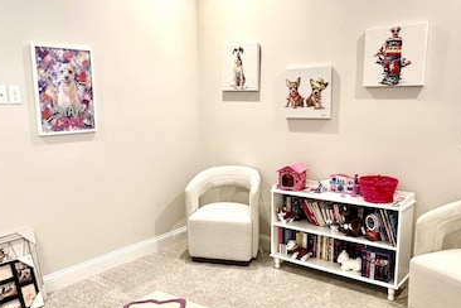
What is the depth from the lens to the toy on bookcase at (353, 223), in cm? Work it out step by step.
Edge pixels: (352, 205), (352, 237)
Real span parallel to the image plane ≈ 23.0 cm
Apparent span = 237 - 205 = 32 px
Focal length ≈ 410 px
Depth = focal length * real span / apparent span = 410 * 23.0 / 32 = 294.7 cm
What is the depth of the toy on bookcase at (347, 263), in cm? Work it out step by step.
Edge pixels: (336, 261), (361, 261)
Real span parallel to the image plane ≈ 18.1 cm
Apparent span = 361 - 336 = 25 px
Depth = focal length * real span / apparent span = 410 * 18.1 / 25 = 296.8 cm
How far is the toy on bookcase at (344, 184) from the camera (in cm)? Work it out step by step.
Edge pixels: (329, 185), (359, 185)
Real span parallel to the image plane ≈ 22.2 cm
Apparent span = 359 - 329 = 30 px
Depth = focal length * real span / apparent span = 410 * 22.2 / 30 = 303.4 cm
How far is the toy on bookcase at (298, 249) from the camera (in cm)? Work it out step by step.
Edge pixels: (286, 243), (308, 260)
Real span parallel to the image plane ≈ 21.3 cm
Apparent span = sqrt((308 - 286)^2 + (260 - 243)^2) = 28 px
Depth = focal length * real span / apparent span = 410 * 21.3 / 28 = 311.9 cm
